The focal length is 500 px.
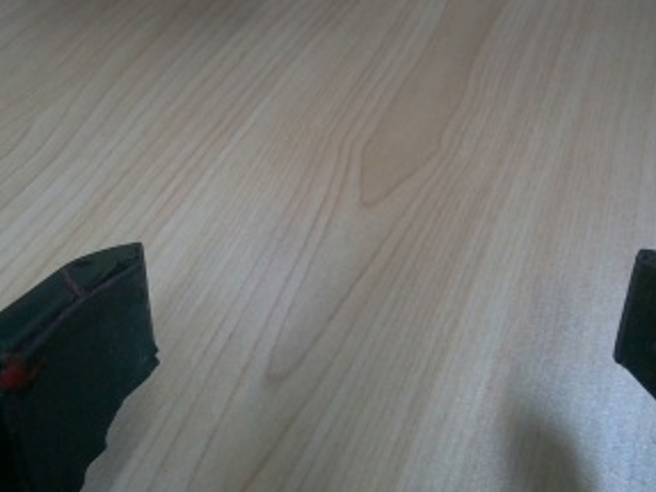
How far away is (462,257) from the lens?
0.134 m

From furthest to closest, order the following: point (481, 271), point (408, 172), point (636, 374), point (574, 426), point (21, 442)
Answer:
point (408, 172) → point (481, 271) → point (574, 426) → point (636, 374) → point (21, 442)

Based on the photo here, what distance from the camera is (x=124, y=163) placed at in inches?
6.56

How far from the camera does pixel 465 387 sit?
0.113 m

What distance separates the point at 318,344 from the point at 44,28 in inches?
7.95

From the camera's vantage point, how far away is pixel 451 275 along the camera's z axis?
0.131 m

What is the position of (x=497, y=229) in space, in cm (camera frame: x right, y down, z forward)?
(4.8, -0.4, 13.8)

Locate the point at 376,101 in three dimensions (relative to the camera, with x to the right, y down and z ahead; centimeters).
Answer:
(1.7, -5.1, 17.6)

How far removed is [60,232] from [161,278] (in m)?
0.039

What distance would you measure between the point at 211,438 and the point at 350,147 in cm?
9.7

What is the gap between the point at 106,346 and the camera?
2.98 inches

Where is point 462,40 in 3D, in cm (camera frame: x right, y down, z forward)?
(5.3, -8.1, 19.3)

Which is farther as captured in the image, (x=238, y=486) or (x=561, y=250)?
(x=561, y=250)

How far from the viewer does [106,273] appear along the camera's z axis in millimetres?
77

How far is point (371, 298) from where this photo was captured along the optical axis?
0.422 feet

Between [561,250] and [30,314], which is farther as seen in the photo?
[561,250]

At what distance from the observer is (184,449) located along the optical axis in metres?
0.110

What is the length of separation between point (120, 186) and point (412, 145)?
0.096 metres

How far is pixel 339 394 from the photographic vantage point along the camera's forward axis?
114 mm

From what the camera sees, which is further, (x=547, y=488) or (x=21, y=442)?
(x=547, y=488)

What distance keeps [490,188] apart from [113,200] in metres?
0.117

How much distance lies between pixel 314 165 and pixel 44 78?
4.88 inches

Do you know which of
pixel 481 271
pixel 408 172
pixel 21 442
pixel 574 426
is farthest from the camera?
pixel 408 172
